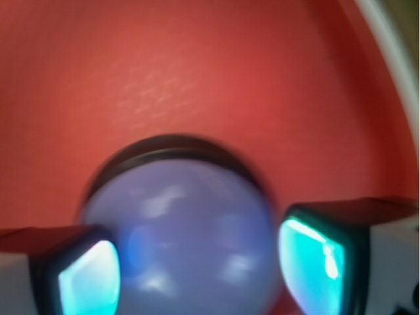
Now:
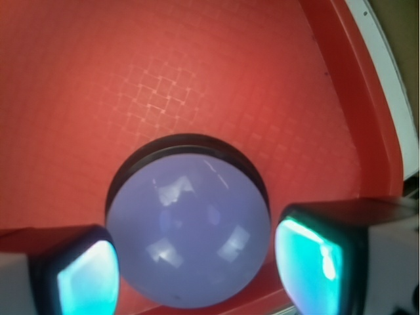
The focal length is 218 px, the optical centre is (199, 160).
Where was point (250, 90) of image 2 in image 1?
[246, 83]
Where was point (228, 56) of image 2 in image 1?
[219, 45]
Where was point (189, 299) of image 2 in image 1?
out of view
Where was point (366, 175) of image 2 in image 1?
[377, 172]
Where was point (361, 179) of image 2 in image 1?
[372, 176]
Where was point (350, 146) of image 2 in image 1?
[359, 140]
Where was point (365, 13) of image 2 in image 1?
out of view
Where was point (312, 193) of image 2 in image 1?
[318, 195]
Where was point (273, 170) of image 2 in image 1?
[276, 171]
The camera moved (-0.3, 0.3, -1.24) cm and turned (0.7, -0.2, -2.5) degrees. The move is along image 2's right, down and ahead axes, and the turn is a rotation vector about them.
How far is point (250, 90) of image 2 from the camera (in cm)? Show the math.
In image 1: (246, 83)
Lens distortion: small
With the camera's turn undone = (246, 83) rotated by (-0.7, 0.2, 2.5) degrees = (250, 88)
Shift in y = 88 - 90 = -2 px, too small to triangulate
Estimated depth ≈ 11.9 cm
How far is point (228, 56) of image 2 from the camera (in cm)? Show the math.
In image 1: (219, 45)
Lens distortion: small
With the camera's turn undone = (219, 45) rotated by (-0.7, 0.2, 2.5) degrees = (225, 49)
Shift in y = 49 - 56 = -7 px, too small to triangulate
Estimated depth ≈ 11.7 cm
